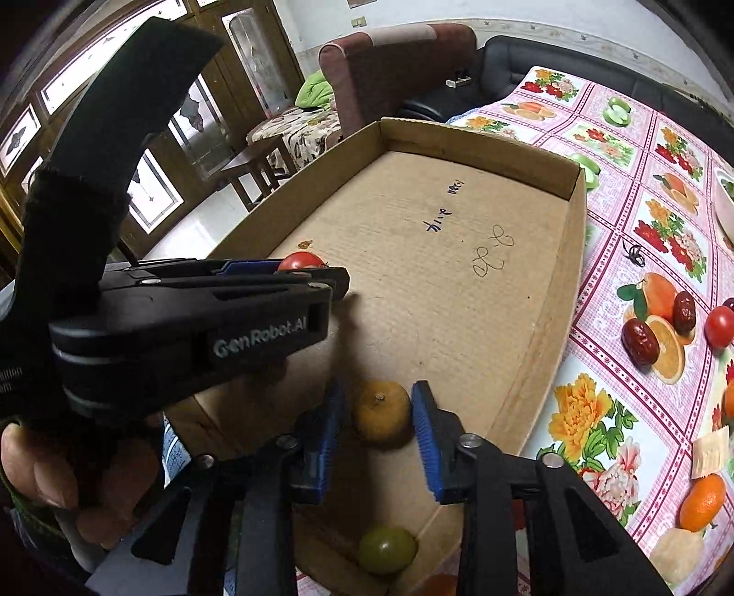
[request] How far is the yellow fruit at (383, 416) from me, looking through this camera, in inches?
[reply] 4.1
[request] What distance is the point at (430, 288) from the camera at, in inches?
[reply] 6.4
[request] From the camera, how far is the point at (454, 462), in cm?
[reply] 6.9
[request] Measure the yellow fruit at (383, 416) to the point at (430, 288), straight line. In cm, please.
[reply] 8.4
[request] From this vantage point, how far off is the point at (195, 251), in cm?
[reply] 183.4
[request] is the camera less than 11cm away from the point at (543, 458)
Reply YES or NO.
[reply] YES
